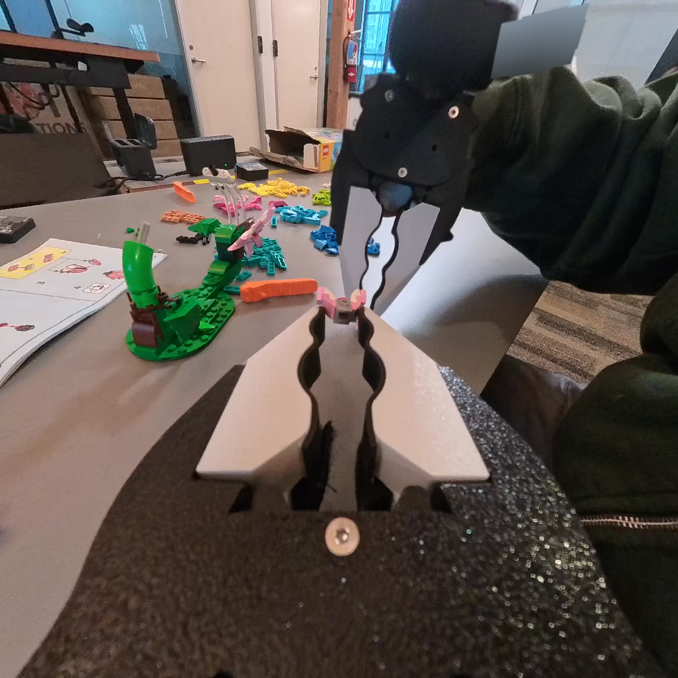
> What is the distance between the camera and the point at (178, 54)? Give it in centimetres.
Approximately 308.0 centimetres
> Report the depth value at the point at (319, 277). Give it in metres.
Approximately 0.315 metres
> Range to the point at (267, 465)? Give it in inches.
Approximately 2.6 inches
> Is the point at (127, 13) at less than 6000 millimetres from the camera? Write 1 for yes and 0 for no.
1
